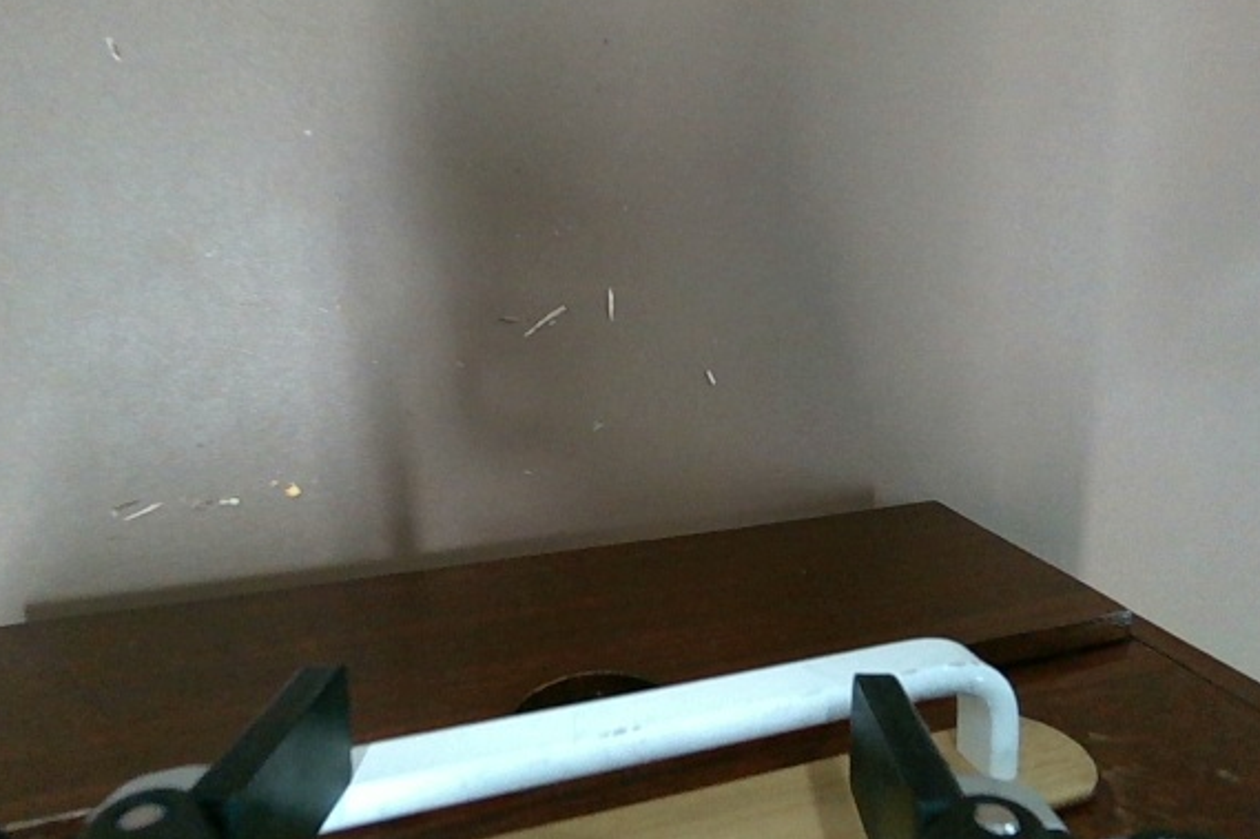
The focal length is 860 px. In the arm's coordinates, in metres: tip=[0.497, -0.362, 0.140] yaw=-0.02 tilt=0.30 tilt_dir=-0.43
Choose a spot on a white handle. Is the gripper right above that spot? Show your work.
White handle: pixel (672, 729)
Spot straight below the gripper: (599, 694)
Offset right in the picture ~ 0.012 m
Offset up in the picture ~ -0.006 m
Picture right, in the arm's axes = (cos(yaw), sin(yaw)) = (cos(-0.02), sin(-0.02)) = (1.000, -0.020)
Picture up, in the arm's axes = (-sin(yaw), cos(yaw)) = (0.020, 1.000)
Move = offset right * picture right + offset up * picture up = 0.012 * (1.000, -0.020) + (-0.006) * (0.020, 1.000) = (0.012, -0.006) m
Target = tip + move = (0.497, -0.362) + (0.012, -0.006) = (0.509, -0.368) m
Length of the move = sqrt(0.012**2 + (-0.006)**2) = 0.013 m
Lined up (within 0.02 m)? 0.013 < 0.02, so yes
